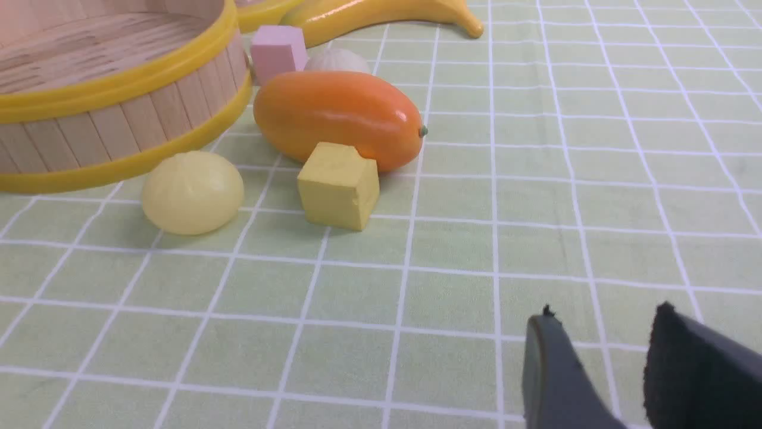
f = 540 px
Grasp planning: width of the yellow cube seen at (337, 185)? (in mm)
It measures about 51 mm.

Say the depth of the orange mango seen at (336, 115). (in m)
Estimated at 0.316 m.

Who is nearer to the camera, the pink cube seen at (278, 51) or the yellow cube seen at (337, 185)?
The yellow cube, by the look of it.

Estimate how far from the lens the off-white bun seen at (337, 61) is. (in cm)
Maybe 37.6 cm.

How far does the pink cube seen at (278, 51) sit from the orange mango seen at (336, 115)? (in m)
Looks like 0.133 m.

